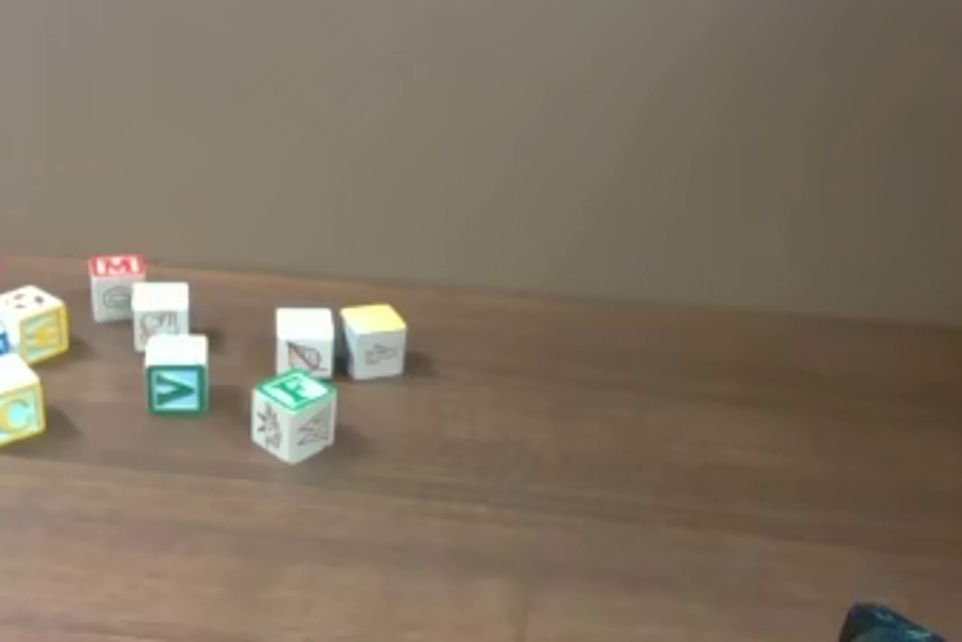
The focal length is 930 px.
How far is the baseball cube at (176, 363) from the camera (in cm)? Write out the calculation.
True size ≈ 3.9 cm
Endpoints: (176, 335), (176, 412)
Size in pixels = 412 − 335 = 77 px
Distance from the camera = focal length × true size ÷ size in pixels = 930 × 3.9 ÷ 77 = 47.1 cm
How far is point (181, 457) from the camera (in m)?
0.436
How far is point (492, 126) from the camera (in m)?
0.596
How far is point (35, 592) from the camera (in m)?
0.351
